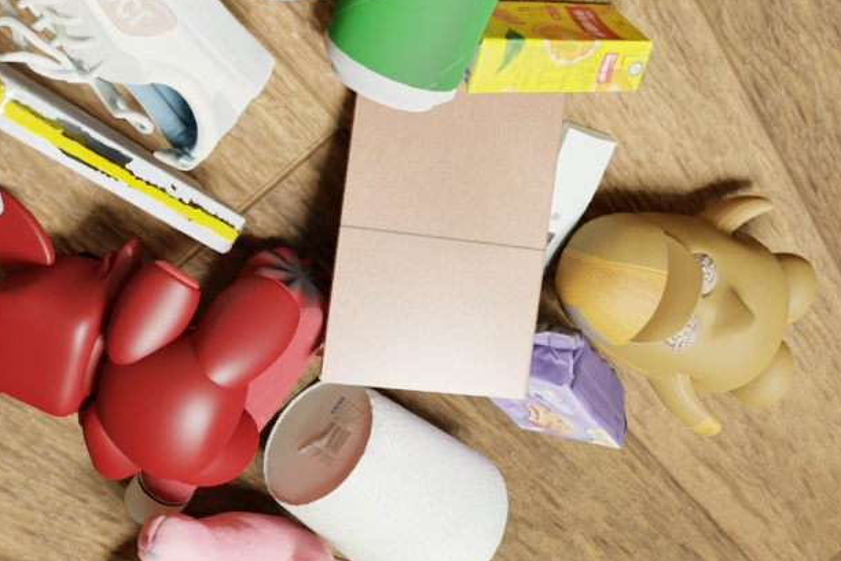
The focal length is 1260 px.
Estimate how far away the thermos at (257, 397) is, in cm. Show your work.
Edges: (284, 247), (139, 523)
Physical size parallel to the image plane ≈ 21.8 cm
Size in pixels = sqrt((284 - 139)^2 + (523 - 247)^2) = 312 px
Depth = focal length * physical size / size in pixels = 1260 * 21.8 / 312 = 88.0 cm
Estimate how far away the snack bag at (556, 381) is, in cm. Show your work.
Edges: (492, 399), (625, 399)
Physical size parallel to the image plane ≈ 10.4 cm
Size in pixels = 625 - 492 = 133 px
Depth = focal length * physical size / size in pixels = 1260 * 10.4 / 133 = 98.5 cm
